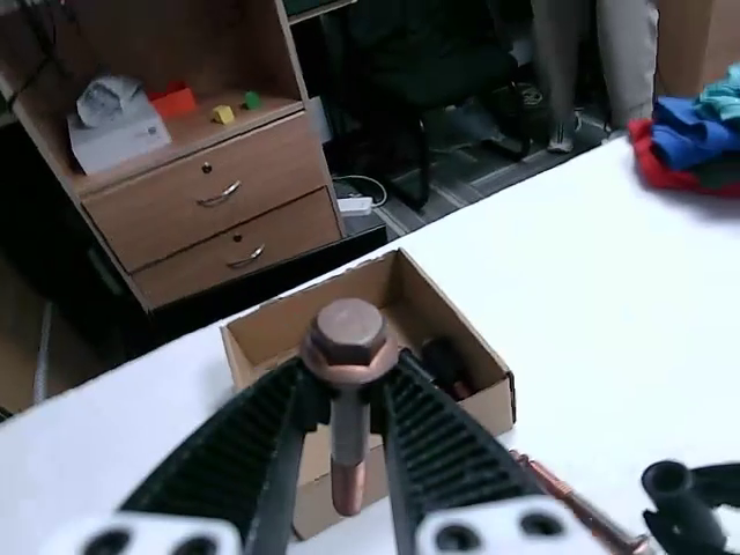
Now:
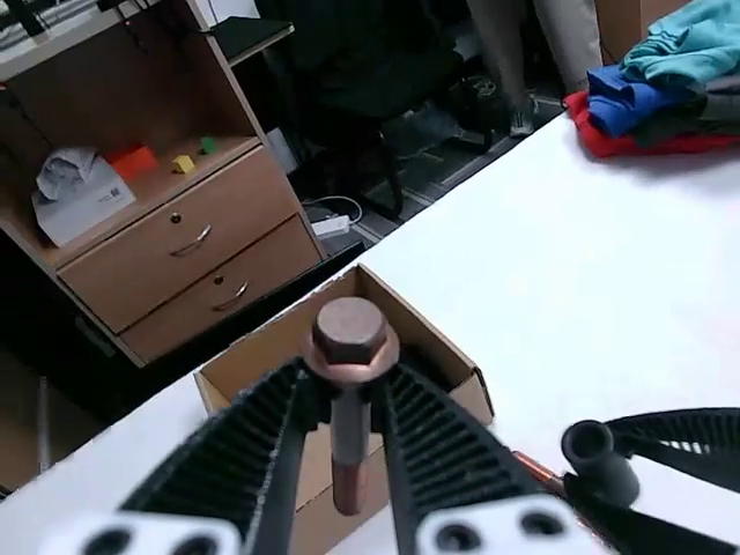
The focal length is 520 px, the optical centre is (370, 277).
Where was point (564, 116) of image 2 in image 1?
[623, 140]
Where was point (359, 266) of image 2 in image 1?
[399, 250]
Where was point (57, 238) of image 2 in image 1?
[87, 166]
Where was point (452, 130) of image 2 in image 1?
[490, 132]
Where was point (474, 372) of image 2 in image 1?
[507, 376]
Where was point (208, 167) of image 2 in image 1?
[248, 122]
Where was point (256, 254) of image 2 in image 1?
[278, 219]
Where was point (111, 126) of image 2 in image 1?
[158, 64]
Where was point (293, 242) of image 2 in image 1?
[316, 214]
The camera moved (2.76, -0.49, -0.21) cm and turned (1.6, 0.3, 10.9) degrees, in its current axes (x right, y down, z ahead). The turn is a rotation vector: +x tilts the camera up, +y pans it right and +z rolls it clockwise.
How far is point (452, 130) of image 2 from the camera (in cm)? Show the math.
In image 1: (490, 132)
Lens distortion: small
With the camera's turn undone = (490, 132) rotated by (-1.6, -0.3, -10.9) degrees = (458, 128)
Shift in x = 458 − 452 = 6 px, too small to triangulate
Estimated depth ≈ 217.2 cm
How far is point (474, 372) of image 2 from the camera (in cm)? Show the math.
In image 1: (507, 376)
Lens distortion: small
With the camera's turn undone = (507, 376) rotated by (-1.6, -0.3, -10.9) degrees = (522, 363)
Shift in x = 522 − 474 = 48 px
Pixels from centre = 522 − 370 = 152 px
Depth = (focal length × move right − pixels from centre × move ahead) ÷ shift = (520 × 2.76 − 152 × (-0.21)) ÷ 48 = (1435.2 − (-31.92)) ÷ 48 = 1467.12 ÷ 48 = 30.6 cm
